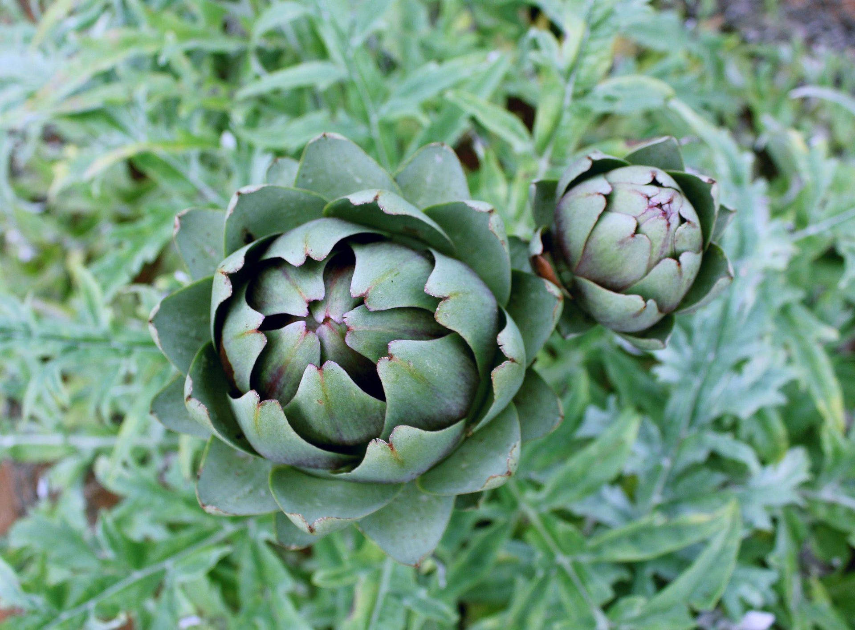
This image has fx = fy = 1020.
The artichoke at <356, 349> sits 291 millimetres from the camera.
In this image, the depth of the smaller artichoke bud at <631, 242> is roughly 294 millimetres.
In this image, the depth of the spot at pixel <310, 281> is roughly 300 millimetres.
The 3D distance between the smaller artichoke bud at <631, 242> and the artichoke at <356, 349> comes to 85 millimetres.
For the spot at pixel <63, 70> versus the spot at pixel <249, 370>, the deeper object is the spot at pixel <63, 70>.
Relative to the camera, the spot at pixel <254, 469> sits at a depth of 306 millimetres.
